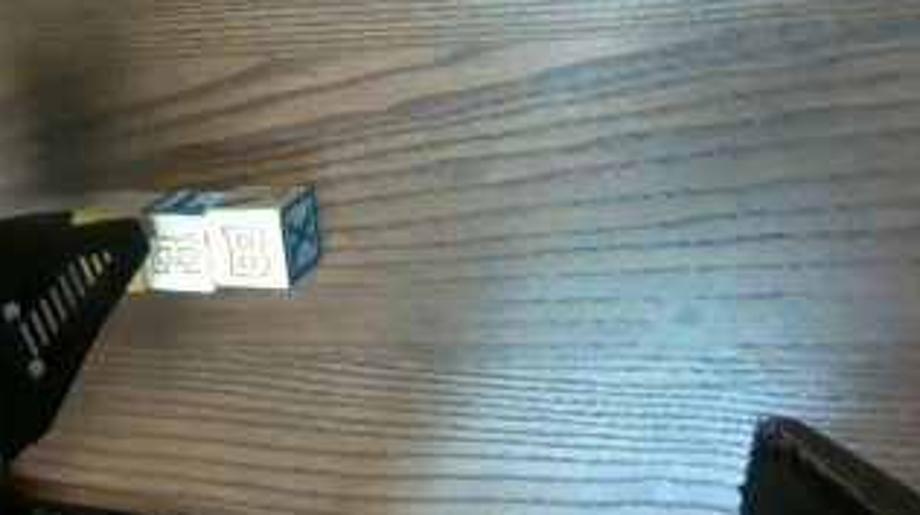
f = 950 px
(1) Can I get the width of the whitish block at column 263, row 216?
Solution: It measures about 0.041 m.
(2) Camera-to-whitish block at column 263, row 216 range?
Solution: 0.331 m, roughly.
